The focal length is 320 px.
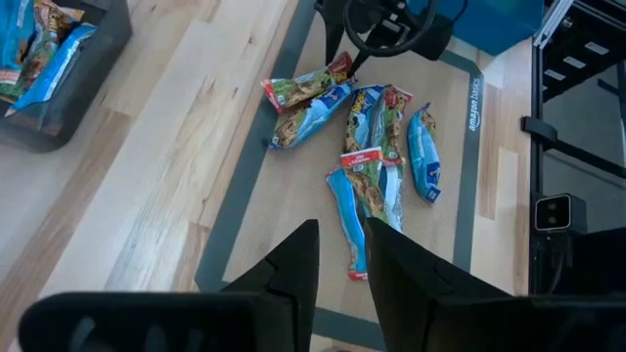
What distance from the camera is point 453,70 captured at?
469 millimetres

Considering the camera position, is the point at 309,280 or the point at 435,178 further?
the point at 435,178

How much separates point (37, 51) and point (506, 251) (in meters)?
0.563

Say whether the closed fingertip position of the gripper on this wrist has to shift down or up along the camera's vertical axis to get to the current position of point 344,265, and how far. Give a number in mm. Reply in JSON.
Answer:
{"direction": "down", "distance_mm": 74}

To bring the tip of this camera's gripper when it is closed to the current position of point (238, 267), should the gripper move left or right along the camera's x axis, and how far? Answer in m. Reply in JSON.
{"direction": "left", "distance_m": 0.087}

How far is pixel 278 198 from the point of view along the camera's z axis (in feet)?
1.132

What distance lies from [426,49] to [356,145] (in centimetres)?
12.1

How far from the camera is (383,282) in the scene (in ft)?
0.275

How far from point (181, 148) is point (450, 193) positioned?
0.325 m

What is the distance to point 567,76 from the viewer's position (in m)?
0.685

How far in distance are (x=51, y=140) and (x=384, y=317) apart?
34.0 centimetres

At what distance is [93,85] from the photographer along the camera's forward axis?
31.8 cm

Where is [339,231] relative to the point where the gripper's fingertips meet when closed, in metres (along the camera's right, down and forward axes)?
(0.017, 0.039, 0.242)

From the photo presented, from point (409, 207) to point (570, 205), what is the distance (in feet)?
0.637

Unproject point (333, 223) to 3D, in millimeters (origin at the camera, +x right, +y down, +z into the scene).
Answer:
(20, 49, 352)

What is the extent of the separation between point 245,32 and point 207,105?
114 millimetres

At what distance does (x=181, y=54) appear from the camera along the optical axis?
1.204 ft

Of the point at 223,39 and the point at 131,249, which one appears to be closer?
the point at 131,249

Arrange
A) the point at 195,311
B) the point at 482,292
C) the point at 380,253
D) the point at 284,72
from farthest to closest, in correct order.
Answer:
the point at 284,72, the point at 380,253, the point at 482,292, the point at 195,311

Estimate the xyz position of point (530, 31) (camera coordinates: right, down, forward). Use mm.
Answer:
(306, -209, 445)

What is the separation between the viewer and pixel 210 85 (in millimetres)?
364

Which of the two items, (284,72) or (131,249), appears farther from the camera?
(284,72)

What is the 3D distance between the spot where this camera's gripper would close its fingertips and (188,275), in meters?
0.243

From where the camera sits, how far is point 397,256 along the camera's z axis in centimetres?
7.6

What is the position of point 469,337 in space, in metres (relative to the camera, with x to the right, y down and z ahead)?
(0.023, 0.024, 0.047)

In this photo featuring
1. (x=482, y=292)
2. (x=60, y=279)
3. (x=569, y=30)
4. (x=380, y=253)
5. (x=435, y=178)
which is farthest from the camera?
(x=569, y=30)

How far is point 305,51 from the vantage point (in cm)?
41.2
